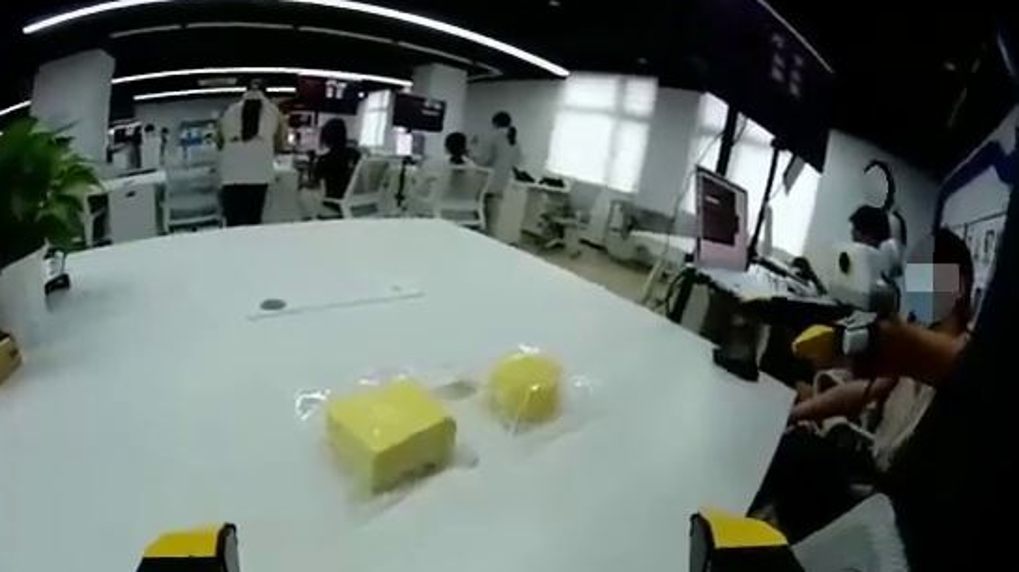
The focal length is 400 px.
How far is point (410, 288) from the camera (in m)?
0.674
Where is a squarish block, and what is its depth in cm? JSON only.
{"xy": [391, 432], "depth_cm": 29.0}
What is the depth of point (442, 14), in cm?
334.6
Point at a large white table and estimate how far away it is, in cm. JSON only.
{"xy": [141, 455], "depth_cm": 24.6}
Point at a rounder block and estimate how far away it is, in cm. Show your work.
Location: (526, 389)
Edges: (485, 388), (561, 388)
Span in pixels = 561 - 485 = 76 px
Physical span: about 8.0 cm
Depth = focal length * physical span / span in pixels = 400 * 8.0 / 76 = 42.1 cm
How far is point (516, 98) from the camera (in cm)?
540.4
